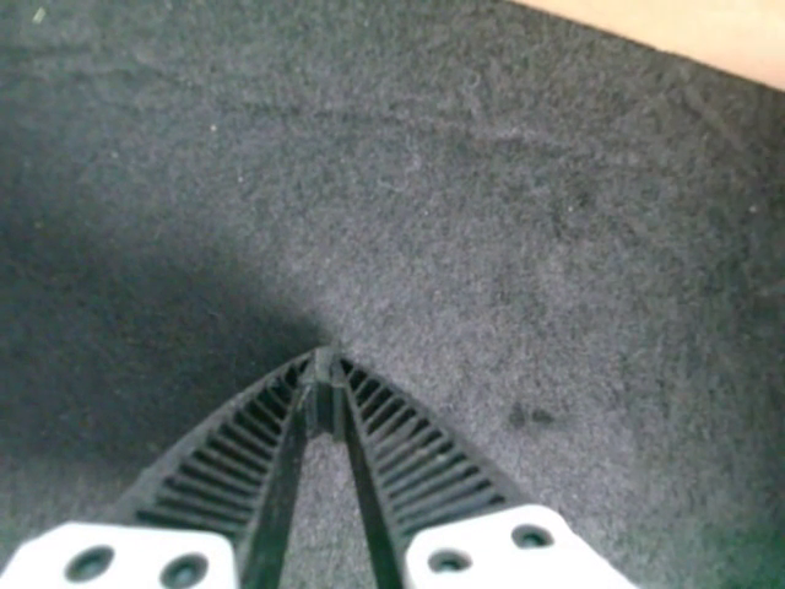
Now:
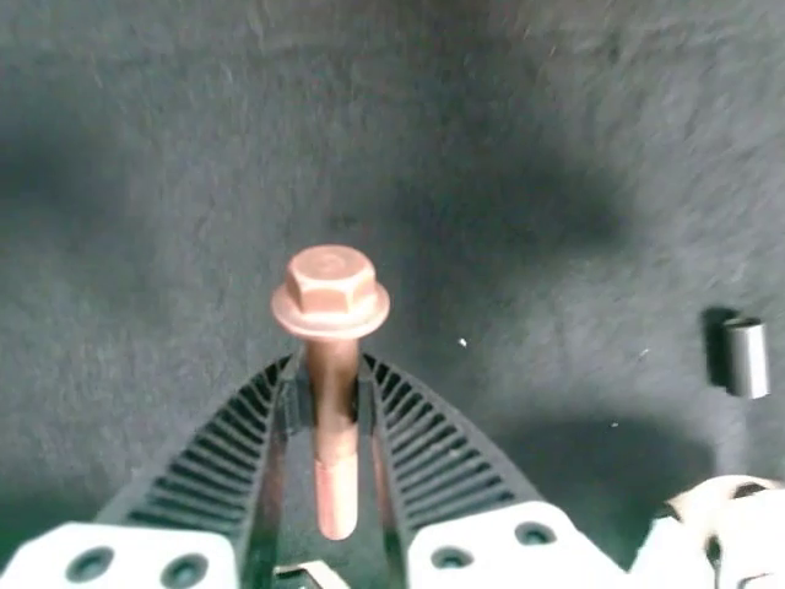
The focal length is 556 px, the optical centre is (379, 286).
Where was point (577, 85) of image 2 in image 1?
out of view
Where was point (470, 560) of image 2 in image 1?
on the gripper
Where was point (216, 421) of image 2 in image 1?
on the gripper
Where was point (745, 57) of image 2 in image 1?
out of view
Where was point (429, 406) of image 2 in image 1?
on the gripper
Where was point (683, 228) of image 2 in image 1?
out of view
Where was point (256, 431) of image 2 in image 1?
on the gripper
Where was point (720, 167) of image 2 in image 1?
out of view
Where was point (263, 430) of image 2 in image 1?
on the gripper
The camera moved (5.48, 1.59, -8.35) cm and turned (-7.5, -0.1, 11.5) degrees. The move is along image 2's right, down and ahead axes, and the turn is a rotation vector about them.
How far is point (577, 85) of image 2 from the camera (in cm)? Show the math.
Match in image 1: out of view, so can't triangulate
Depth by eye ~ 22.7 cm
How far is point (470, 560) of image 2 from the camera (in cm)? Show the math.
Match in image 1: it moves with the camera, so can't triangulate
Depth by eye ~ 7.4 cm
